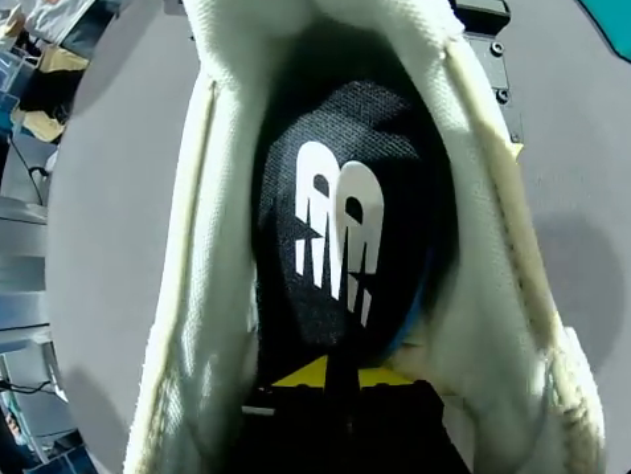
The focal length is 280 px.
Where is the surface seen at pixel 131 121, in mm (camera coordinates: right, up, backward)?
(-158, 101, -187)

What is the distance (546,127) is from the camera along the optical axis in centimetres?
11.4

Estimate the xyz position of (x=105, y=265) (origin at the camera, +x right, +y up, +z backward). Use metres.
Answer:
(-0.170, -0.019, -0.178)

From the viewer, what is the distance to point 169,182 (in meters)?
0.166

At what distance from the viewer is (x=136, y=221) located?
0.561ft

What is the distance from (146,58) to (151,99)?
2.85 inches

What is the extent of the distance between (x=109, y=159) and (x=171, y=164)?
89 millimetres

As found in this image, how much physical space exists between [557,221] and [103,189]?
0.321 m

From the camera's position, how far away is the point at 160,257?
16.2cm

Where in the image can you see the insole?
(344,236)

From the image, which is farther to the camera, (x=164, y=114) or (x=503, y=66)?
(x=164, y=114)

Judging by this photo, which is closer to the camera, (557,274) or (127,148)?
(557,274)

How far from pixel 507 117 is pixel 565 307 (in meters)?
0.108

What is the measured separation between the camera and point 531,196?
0.375 feet

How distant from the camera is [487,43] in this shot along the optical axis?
2.88 inches

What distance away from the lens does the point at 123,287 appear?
0.558ft

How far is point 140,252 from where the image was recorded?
0.167 m

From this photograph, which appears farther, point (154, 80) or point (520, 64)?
point (154, 80)
